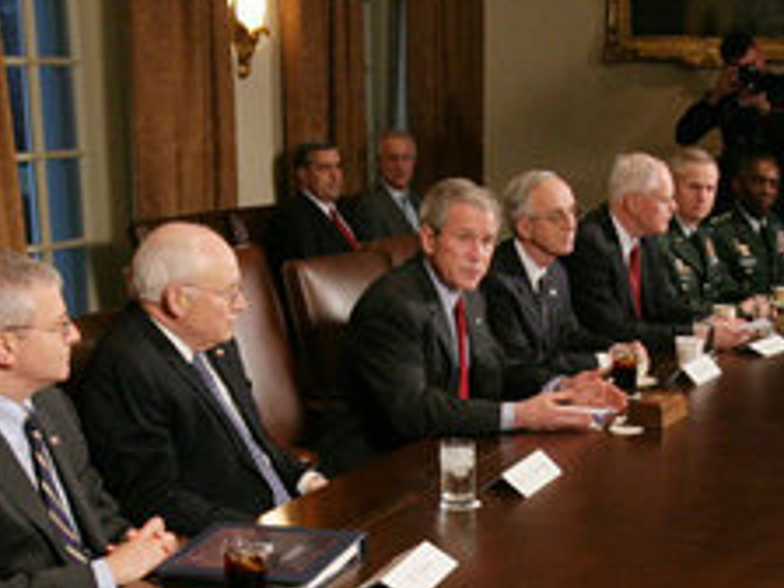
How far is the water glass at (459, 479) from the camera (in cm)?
271.1
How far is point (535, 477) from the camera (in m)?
2.902
